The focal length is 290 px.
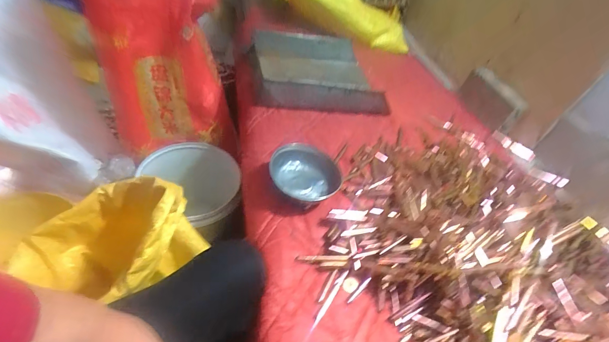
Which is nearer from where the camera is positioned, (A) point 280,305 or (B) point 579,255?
(A) point 280,305

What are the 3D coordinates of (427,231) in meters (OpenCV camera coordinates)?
(0.207, 0.102, 0.495)

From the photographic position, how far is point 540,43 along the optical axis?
1.009 metres

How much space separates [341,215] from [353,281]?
0.118 meters

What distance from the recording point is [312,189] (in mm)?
597

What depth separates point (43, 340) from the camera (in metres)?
0.270

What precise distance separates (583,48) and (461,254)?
3.255 feet

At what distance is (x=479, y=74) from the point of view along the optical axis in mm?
1008

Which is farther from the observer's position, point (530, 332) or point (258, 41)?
point (258, 41)

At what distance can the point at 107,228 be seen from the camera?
2.055ft

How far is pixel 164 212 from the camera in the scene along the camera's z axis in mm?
484

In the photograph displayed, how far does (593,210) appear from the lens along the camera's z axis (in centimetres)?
74.1

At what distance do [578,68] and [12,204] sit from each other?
1.721m

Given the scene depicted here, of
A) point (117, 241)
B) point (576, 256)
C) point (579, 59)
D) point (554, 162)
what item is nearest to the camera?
point (576, 256)

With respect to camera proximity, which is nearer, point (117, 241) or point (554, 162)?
point (117, 241)

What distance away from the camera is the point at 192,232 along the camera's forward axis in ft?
1.908

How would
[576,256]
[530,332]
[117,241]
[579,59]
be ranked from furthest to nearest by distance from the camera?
[579,59], [117,241], [576,256], [530,332]

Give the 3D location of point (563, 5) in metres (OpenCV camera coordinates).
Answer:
(0.789, -0.505, 0.894)

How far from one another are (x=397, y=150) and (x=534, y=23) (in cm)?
70.4

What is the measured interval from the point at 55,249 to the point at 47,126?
41.8 cm

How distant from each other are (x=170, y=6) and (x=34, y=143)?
52.2 cm

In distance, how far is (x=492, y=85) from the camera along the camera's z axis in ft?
3.168

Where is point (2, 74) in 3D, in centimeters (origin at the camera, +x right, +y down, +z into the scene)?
(-75.2, -24.0, 73.0)
